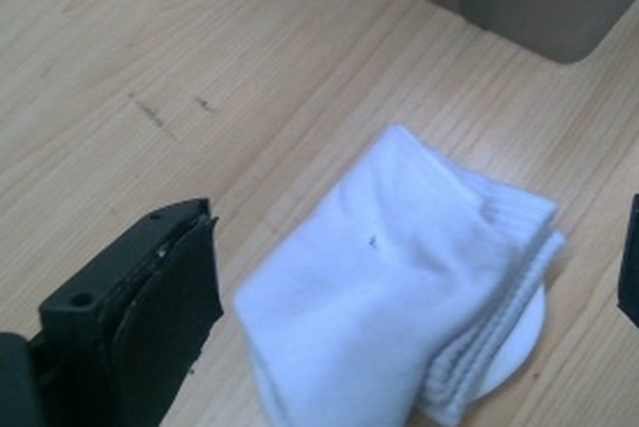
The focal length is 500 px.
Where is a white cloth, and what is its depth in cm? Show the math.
Location: (381, 303)
Opposite edges: (307, 221), (486, 391)
Size in the image = √((486 - 307)² + (391 - 221)²) = 247 px
True size ≈ 7.9 cm
Depth = focal length · true size / size in the image = 500 · 7.9 / 247 = 16.0 cm
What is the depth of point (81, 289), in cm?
6.6
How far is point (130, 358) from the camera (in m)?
0.068
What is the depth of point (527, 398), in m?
0.163
